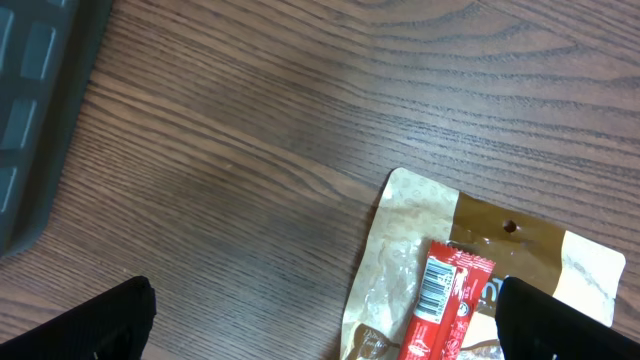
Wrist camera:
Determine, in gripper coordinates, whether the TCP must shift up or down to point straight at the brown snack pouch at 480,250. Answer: down
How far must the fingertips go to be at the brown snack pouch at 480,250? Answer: approx. 129 mm
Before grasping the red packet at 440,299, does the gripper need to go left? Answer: no
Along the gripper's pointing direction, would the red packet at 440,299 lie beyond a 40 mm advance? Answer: yes
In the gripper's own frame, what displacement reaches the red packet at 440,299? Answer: right: 64 mm, down: 61 mm, forward: 57 mm
